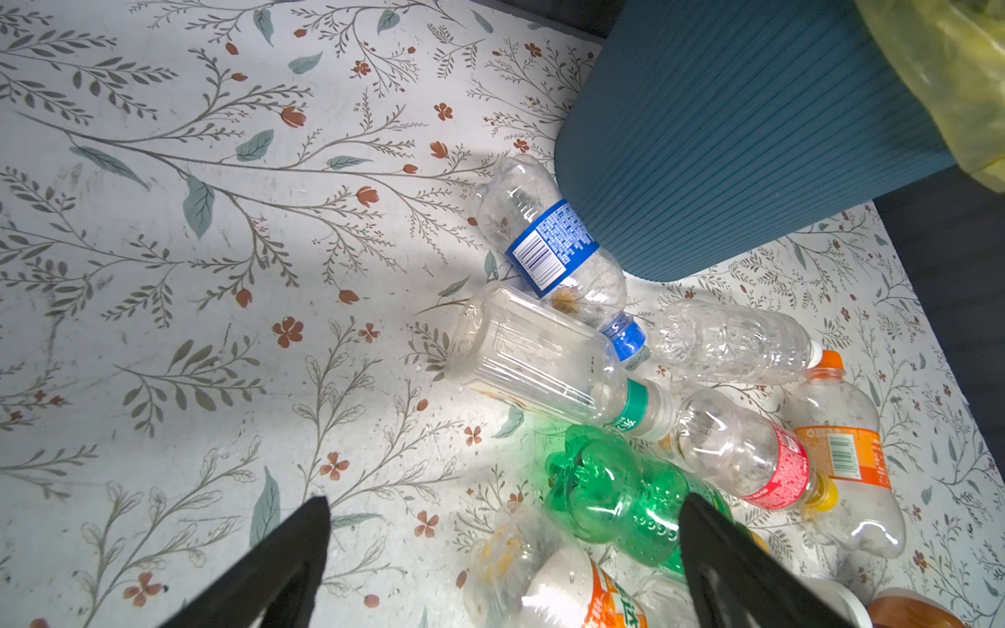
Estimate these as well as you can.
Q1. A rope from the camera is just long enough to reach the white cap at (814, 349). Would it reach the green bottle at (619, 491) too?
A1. yes

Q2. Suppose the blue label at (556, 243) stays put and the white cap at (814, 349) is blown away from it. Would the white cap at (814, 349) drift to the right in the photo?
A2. yes

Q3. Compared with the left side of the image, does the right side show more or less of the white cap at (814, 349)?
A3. more

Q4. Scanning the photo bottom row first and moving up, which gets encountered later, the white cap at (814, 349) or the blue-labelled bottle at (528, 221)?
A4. the blue-labelled bottle

